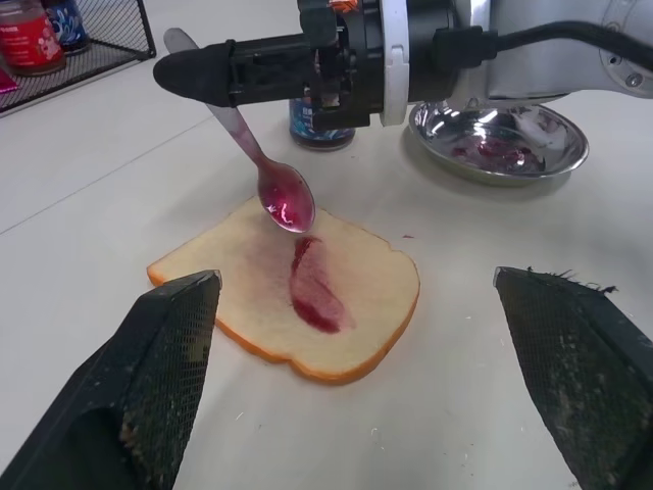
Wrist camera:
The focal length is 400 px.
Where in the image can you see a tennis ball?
This image doesn't seem to have a tennis ball in it.
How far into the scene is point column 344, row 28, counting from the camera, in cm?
Approx. 16.6 centimetres.
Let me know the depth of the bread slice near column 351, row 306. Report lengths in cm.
Approx. 20.9 centimetres.
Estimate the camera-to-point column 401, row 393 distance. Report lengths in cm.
Approx. 18.4 centimetres.
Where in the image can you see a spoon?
column 237, row 126
